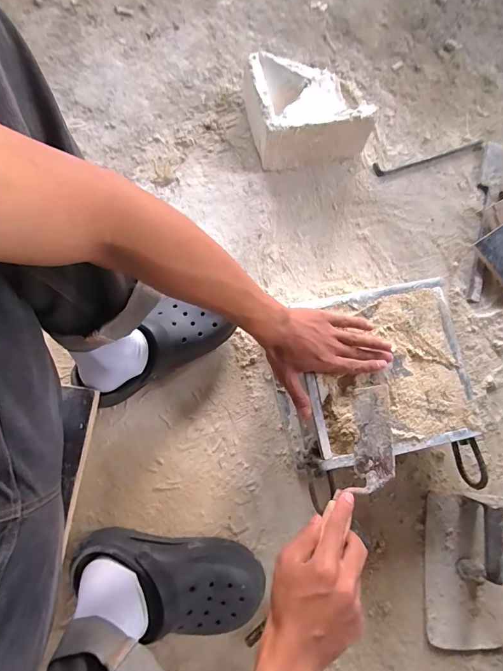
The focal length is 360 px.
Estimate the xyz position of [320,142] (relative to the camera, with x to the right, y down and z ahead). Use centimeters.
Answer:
(12.4, -34.7, 65.2)

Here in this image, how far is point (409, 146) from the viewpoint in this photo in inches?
28.72

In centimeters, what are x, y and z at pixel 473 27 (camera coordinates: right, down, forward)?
(48.6, -67.5, 79.9)

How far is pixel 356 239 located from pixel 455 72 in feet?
1.489

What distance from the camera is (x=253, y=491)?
1.912 ft

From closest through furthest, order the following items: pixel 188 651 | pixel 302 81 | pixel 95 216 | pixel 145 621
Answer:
pixel 95 216
pixel 145 621
pixel 188 651
pixel 302 81

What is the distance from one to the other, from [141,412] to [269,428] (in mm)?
211

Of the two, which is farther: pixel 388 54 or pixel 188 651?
pixel 388 54

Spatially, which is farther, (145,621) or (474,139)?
(474,139)

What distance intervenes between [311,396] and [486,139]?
67.0cm

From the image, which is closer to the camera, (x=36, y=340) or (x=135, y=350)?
(x=36, y=340)

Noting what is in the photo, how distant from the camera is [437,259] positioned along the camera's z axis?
2.252 ft

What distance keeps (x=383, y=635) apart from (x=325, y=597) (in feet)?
1.188

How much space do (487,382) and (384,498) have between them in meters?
0.277

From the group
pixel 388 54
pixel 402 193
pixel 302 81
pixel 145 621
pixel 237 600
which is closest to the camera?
pixel 145 621

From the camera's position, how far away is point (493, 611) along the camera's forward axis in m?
0.570

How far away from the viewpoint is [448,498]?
0.597 m

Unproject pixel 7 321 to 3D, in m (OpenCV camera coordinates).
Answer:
(-0.197, -0.011, 0.289)

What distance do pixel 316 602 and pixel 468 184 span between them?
76.0 centimetres

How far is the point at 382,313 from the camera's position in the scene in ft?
1.701

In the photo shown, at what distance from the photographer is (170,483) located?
1.864 ft

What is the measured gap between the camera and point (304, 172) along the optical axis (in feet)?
2.272

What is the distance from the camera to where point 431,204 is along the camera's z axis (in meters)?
0.704
